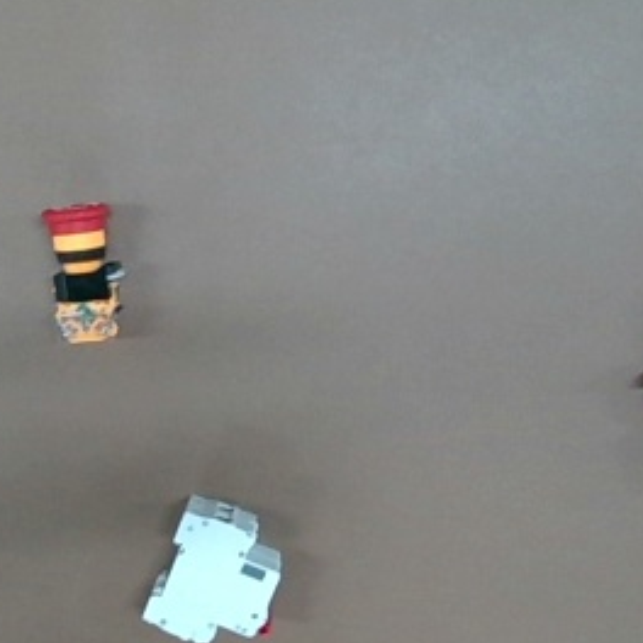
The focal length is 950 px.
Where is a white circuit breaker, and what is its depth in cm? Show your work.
Position in the image: (217, 585)
Edge pixels: (195, 642), (247, 513)
Apparent span = sqrt((247 - 195)^2 + (642 - 513)^2) = 139 px
Physical span: about 8.3 cm
Distance = focal length * physical span / apparent span = 950 * 8.3 / 139 = 56.7 cm
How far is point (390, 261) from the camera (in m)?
0.548
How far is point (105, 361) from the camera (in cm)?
56.8
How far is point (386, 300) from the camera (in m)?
0.552
